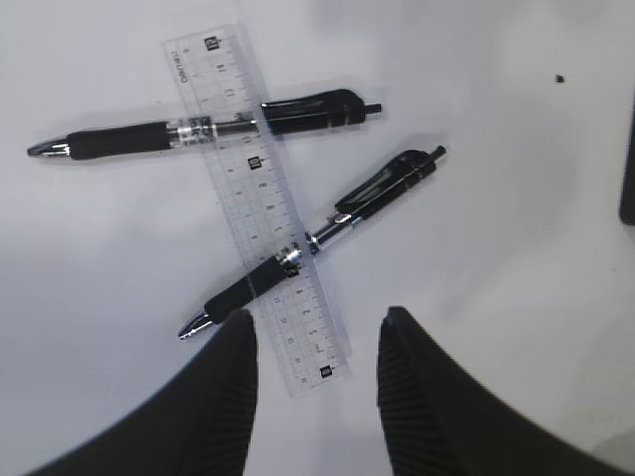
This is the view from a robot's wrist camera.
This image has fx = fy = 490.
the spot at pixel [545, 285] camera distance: 25.7 centimetres.
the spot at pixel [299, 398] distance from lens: 23.9 centimetres.
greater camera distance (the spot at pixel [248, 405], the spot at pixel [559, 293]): The spot at pixel [559, 293].
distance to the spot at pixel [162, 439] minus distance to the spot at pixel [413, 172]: -15.5 centimetres.
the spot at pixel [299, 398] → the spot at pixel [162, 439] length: 17.7 centimetres.
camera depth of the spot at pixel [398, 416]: 10.0 centimetres.
